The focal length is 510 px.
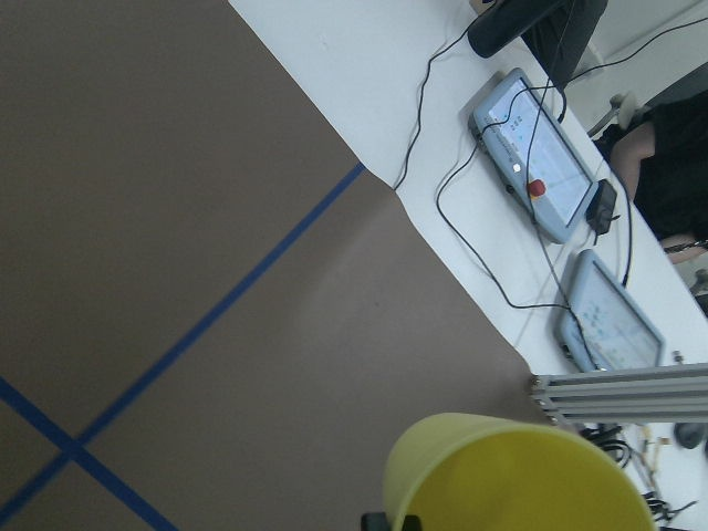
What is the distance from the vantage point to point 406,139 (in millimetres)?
805

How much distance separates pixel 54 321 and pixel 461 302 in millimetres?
436

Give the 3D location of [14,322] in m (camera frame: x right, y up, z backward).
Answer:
(-0.242, -0.039, -0.365)

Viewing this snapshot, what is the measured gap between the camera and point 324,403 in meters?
0.493

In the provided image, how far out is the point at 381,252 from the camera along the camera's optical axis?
0.578 m

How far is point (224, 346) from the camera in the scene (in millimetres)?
449

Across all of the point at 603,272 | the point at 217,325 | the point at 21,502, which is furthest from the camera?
the point at 603,272

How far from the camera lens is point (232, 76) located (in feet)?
1.713

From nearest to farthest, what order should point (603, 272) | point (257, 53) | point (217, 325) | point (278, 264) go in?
point (217, 325) < point (278, 264) < point (257, 53) < point (603, 272)

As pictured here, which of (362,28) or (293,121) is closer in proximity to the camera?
(293,121)

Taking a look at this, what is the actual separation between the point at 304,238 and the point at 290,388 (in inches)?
5.91

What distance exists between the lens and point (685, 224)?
1.560 m

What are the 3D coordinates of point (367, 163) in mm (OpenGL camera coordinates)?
(19, 153, -745)

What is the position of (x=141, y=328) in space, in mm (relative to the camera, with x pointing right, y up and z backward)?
(-171, -48, -413)

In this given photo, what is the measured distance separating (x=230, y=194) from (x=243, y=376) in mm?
171

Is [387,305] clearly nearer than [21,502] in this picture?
No

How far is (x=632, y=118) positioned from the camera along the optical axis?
1613 mm

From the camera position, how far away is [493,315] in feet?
2.712

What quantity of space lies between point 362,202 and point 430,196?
0.256 metres

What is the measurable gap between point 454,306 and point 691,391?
0.845 ft

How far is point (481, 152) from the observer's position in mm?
908

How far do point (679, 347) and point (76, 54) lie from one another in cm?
127.6

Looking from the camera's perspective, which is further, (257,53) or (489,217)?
(489,217)
